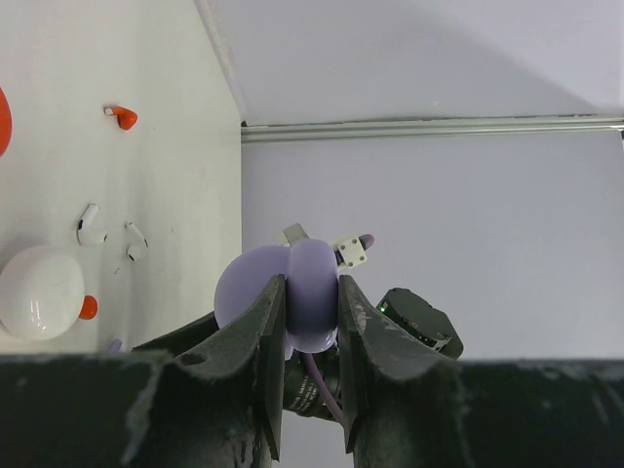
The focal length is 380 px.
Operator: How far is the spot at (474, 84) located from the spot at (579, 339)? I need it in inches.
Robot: Estimated: 24.0 inches.
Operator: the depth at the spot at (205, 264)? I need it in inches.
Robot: About 21.0 inches.
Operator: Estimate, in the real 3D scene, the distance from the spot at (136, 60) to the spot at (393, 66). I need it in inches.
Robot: roughly 20.0 inches
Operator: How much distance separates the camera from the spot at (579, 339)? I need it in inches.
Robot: 33.1 inches, roughly.
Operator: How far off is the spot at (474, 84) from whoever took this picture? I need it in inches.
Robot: Approximately 30.6 inches.
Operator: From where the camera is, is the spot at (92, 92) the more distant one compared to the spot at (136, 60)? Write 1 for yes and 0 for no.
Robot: 0
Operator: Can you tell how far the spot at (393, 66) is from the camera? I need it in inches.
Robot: Estimated at 28.1 inches.
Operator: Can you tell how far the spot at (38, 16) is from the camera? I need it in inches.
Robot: Depth: 8.6 inches.
